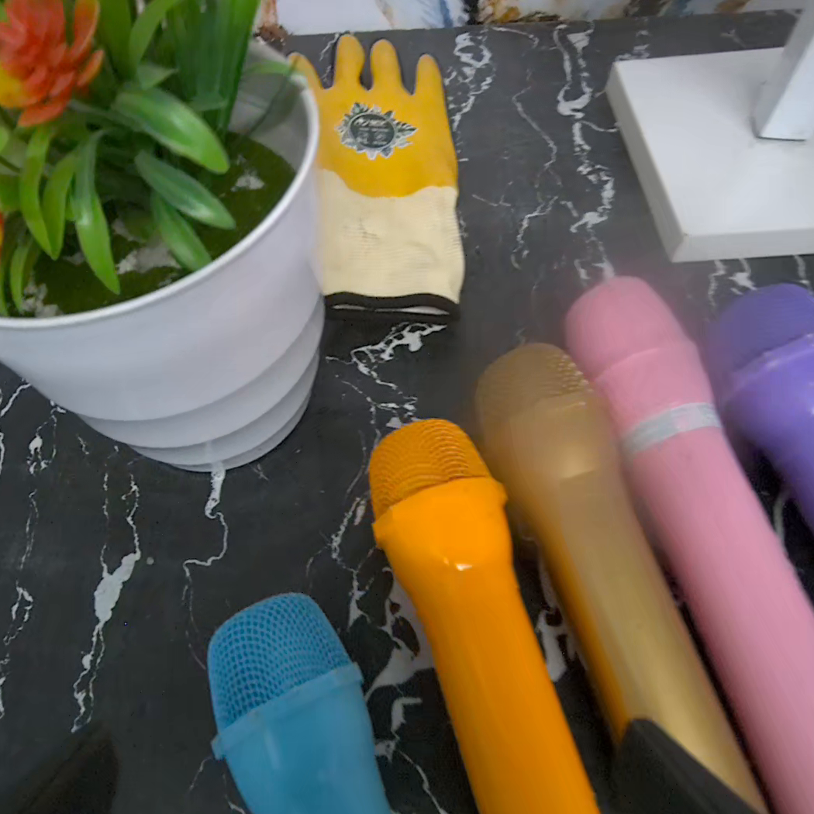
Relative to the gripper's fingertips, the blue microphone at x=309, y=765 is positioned 1.7 centimeters left, 5.1 centimeters down and 3.2 centimeters forward.
